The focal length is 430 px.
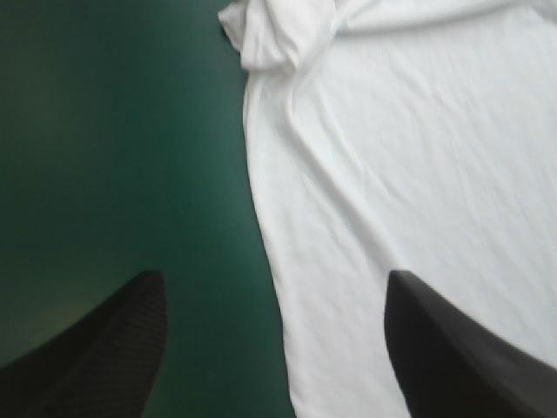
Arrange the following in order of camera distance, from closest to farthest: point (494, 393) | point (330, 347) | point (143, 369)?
point (494, 393)
point (143, 369)
point (330, 347)

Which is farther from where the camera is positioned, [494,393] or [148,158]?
[148,158]

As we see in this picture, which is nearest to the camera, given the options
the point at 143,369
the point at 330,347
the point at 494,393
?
the point at 494,393

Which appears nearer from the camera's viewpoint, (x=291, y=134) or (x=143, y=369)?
(x=143, y=369)

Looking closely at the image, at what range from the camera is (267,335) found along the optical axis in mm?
339

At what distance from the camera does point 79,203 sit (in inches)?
14.11

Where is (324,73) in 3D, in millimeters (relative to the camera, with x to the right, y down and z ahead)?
(44, -102, 387)

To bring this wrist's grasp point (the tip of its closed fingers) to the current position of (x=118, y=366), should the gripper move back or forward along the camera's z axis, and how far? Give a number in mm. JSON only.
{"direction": "back", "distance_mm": 32}

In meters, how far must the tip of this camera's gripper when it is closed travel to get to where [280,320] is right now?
0.234

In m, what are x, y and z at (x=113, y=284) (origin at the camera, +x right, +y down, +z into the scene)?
(-0.129, 0.077, 0.345)

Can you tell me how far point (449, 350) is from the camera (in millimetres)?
82

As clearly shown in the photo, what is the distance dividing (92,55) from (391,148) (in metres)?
0.277

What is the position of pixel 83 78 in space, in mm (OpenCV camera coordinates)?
(-169, -96, 383)

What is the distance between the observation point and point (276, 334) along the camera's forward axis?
0.339 m

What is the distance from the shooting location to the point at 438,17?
39.9 cm

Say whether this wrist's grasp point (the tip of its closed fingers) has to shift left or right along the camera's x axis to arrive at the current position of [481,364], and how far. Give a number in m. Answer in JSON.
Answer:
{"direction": "right", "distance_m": 0.033}

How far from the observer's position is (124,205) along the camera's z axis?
35.9 centimetres

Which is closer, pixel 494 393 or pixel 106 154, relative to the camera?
pixel 494 393

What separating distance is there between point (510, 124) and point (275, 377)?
288mm

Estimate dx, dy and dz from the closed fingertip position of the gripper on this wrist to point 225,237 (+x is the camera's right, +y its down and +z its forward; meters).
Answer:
(-0.042, 0.009, 0.234)

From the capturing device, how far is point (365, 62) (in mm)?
389

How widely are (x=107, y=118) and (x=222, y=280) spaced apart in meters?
0.172

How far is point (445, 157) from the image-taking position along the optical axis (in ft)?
1.203

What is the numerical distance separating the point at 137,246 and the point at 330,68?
0.227 m

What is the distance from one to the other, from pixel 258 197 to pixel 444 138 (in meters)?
0.167

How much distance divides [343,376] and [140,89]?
0.958 feet

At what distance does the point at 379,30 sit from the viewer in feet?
1.300
